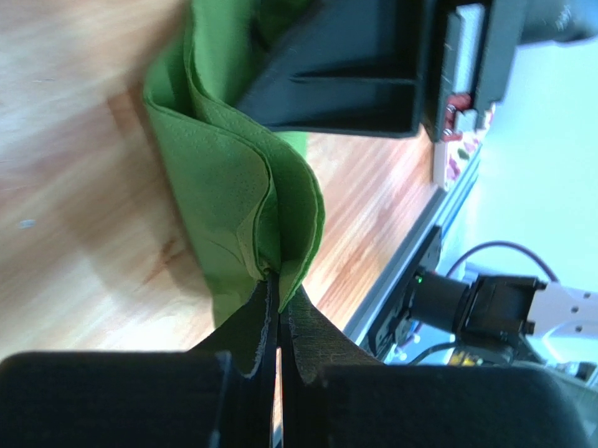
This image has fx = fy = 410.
what is distance between the spot at <452, 277> and the spot at <342, 163>
[inches] Round it.
16
In three-dimensional space, how far apart are the spot at <132, 232> and the spot at <340, 313>? [inches] Round it.
9
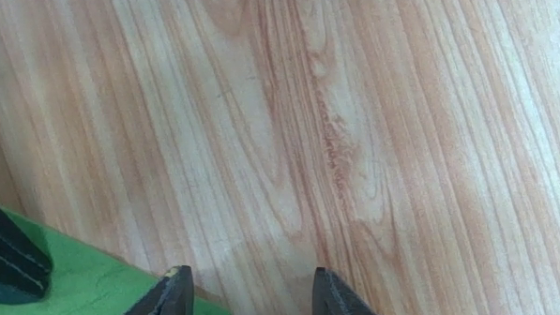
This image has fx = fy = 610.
what is distance between the spot at <42, 11> and the spot at <129, 280>
[inches] Round it.
3
In three-dimensional space, how far apart are the spot at <511, 258> and the spot at <231, 149>? [inches] Round it.
3
